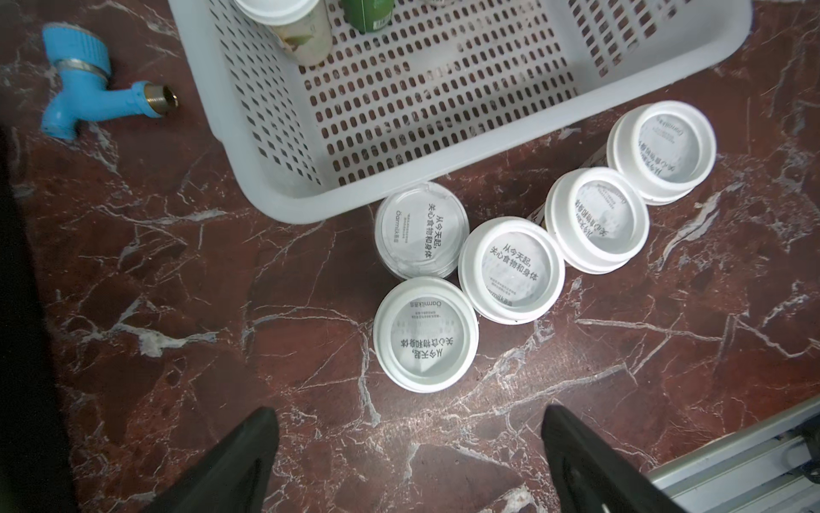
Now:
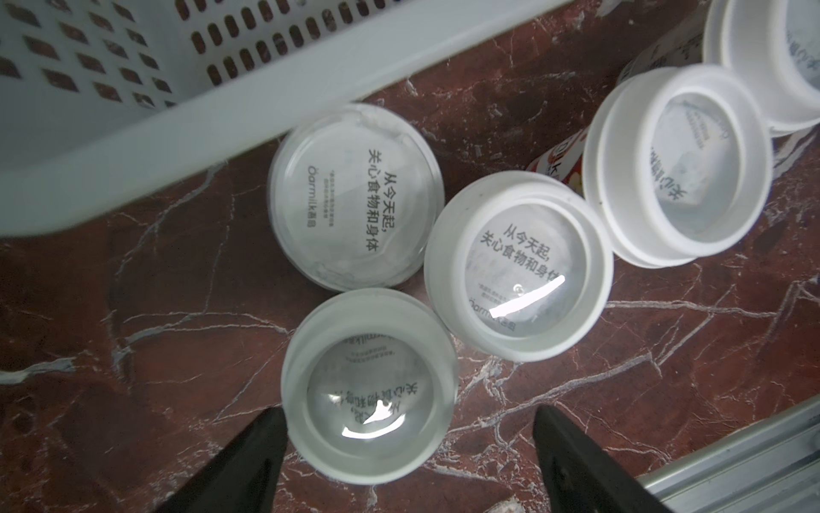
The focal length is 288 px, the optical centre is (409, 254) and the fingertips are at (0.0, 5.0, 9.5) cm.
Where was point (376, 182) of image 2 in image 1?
[432, 220]
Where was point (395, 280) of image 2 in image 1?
[441, 275]
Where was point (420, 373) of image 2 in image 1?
[454, 330]
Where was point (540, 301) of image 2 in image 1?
[526, 289]
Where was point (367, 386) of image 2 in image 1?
[423, 334]
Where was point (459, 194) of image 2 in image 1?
[477, 228]
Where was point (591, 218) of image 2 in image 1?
[549, 240]
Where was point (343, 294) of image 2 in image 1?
[411, 278]
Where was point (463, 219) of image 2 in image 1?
[479, 237]
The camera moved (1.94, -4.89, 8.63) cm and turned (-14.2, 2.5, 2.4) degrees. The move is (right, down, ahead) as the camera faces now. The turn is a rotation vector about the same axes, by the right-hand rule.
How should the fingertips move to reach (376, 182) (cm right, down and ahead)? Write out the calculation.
In image 1: (432, 220)
Lens distortion: small
Corrected for the turn = (432, 220) rotated by (14.2, -2.5, -2.4) degrees = (417, 143)
Disparity in x = 417 - 376 = 41 px
Pixels from centre = 417 - 409 = 8 px
Depth = (focal length · move right - pixels from centre · move ahead) / disparity = (288 · 1.94 - 8 · 8.63) / 41 = (558.72 - 69.04) / 41 = 489.68 / 41 = 11.9 cm
Right of the camera ≈ -1.4 cm
Down from the camera ≈ -2.8 cm
Offset = (right, down, depth) - fingertips = (-1.4, -2.8, 11.9) - (0.0, 5.0, 9.5) = (-1.4, -7.8, 2.4) cm
Is that point where the fingertips would close? no
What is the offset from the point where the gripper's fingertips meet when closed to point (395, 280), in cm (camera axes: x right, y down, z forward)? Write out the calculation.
In image 1: (441, 275)
Lens distortion: small
Corrected for the turn = (441, 275) rotated by (14.2, -2.5, -2.4) degrees = (428, 202)
Disparity in y = 202 - 280 = -78 px
Pixels from centre = 202 - 254 = -52 px
Depth = (focal length · move down - pixels from centre · move ahead) / disparity = (288 · (-4.89) - (-52) · 8.63) / (-78) = (-1408.32 - (-448.76)) / (-78) = -959.56 / (-78) = 12.3 cm
Right of the camera = (x - centre x) · depth / focal length = (395 - 409) · 12.3 / 288 = -0.6 cm
Down from the camera = (y - centre y) · depth / focal length = (280 - 254) · 12.3 / 288 = 1.1 cm
Offset = (right, down, depth) - fingertips = (-0.6, 1.1, 12.3) - (0.0, 5.0, 9.5) = (-0.6, -3.9, 2.8) cm
Is that point where the fingertips would close? no
